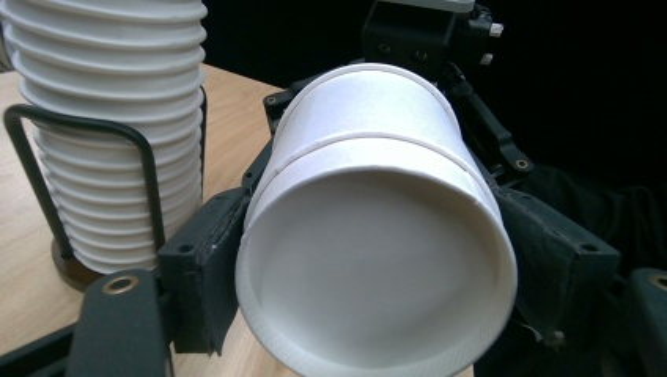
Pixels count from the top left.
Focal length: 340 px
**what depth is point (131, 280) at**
It's about 6.5 cm away.

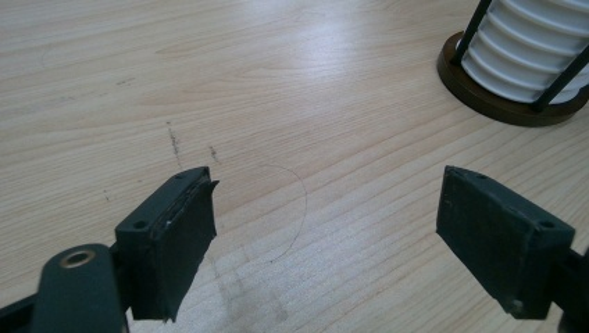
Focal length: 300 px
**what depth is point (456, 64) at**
It's about 22.9 cm away.

